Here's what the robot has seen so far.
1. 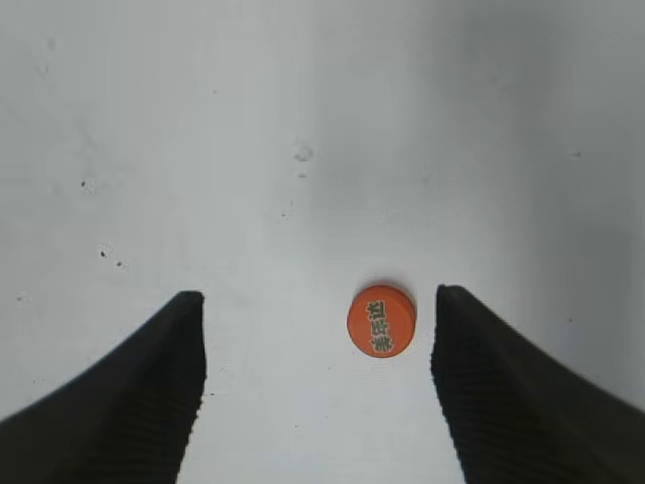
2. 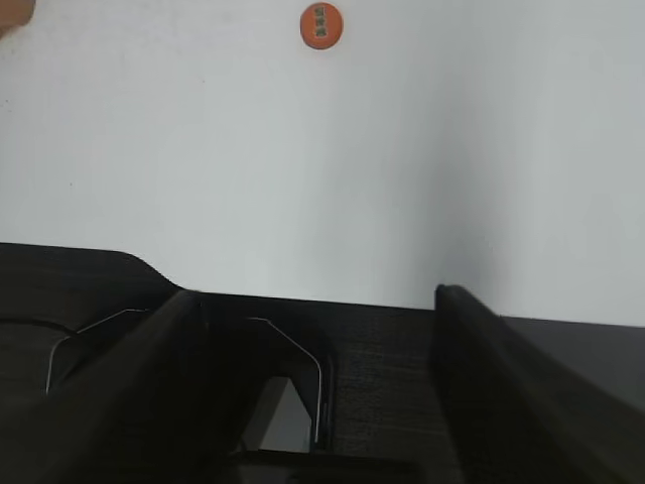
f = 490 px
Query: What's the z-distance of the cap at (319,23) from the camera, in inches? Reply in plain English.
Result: The cap at (319,23) lies at roughly 13.2 inches from the camera.
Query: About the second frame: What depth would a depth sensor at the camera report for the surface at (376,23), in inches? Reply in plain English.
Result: Seen from the camera, the surface at (376,23) lies at a depth of 13.6 inches.
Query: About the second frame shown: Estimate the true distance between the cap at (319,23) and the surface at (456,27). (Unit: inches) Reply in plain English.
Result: The Euclidean distance from the cap at (319,23) to the surface at (456,27) measures 3.7 inches.
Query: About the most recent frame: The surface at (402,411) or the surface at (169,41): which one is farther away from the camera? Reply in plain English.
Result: Of the surface at (402,411) and the surface at (169,41), the one sitting further away is the surface at (402,411).
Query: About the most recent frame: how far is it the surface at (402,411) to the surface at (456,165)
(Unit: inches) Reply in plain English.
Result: From the surface at (402,411) to the surface at (456,165) it is 35.3 inches.
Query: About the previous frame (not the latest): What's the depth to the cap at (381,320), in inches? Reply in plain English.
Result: Relative to the camera, the cap at (381,320) sits at a depth of 8.0 inches.
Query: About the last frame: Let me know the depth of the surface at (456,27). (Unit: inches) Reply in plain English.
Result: The distance from the camera to the surface at (456,27) is 13.5 inches.
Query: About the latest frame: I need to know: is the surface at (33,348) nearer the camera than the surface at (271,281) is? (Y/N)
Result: N
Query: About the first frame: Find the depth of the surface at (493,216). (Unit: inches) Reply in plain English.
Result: Seen from the camera, the surface at (493,216) lies at a depth of 7.9 inches.
